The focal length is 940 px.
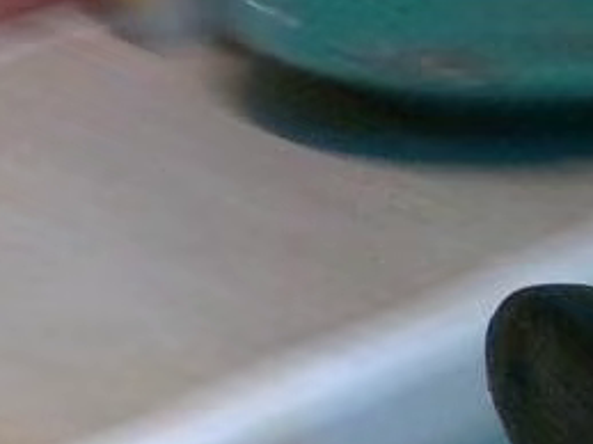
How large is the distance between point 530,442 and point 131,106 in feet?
0.970

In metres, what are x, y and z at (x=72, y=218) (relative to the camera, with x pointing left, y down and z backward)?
(0.072, -0.001, -0.295)

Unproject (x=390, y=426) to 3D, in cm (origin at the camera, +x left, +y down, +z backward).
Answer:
(-1.9, 4.3, -20.1)

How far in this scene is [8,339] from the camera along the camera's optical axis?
23.6 centimetres

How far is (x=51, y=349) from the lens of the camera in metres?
0.232

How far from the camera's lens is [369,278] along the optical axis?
0.819ft

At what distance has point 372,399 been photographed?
0.684ft

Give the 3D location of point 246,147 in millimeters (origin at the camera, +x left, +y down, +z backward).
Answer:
(18, -26, -327)

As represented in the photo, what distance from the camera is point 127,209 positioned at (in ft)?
0.977

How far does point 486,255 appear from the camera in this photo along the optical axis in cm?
25.4

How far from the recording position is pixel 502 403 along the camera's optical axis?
0.108 m

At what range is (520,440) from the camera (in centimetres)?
10.4

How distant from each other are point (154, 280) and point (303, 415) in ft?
0.232

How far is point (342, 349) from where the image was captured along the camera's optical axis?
0.225m
